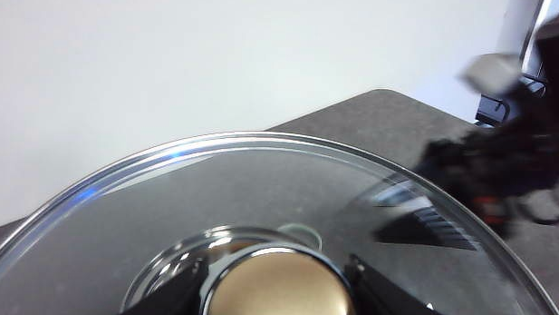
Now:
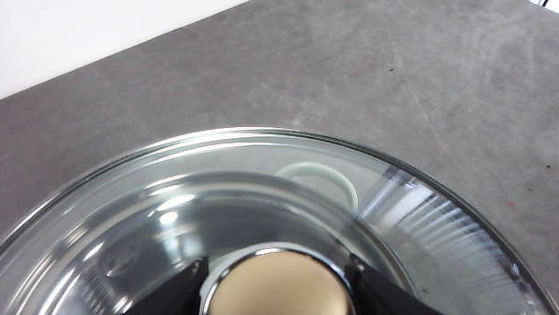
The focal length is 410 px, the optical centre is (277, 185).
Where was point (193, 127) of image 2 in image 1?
[228, 212]
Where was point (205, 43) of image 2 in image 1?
hidden
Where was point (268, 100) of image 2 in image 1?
[280, 195]
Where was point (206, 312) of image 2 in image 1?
moved
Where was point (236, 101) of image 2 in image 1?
[259, 195]
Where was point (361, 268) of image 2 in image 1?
on the gripper
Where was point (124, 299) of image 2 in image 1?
hidden
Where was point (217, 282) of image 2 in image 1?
moved
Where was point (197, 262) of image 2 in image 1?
on the gripper
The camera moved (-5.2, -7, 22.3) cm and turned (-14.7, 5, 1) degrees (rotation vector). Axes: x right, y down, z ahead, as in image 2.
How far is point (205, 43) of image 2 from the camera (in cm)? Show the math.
In image 1: hidden, so can't triangulate
Depth ≈ 63.3 cm
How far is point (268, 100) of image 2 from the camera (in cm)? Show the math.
In image 1: (280, 195)
Lens distortion: small
With the camera's turn undone = (280, 195) rotated by (14.7, -5, -1) degrees = (243, 88)
Disparity in x = 243 - 268 = -25 px
Pixels from centre = 243 - 277 = -34 px
Depth = (focal length * move right - pixels from centre * move ahead) / disparity = (410 * (-5.2) - (-34) * 22.3) / (-25) = (-2132 - (-758.2)) / (-25) = -1373.8 / (-25) = 55.0 cm
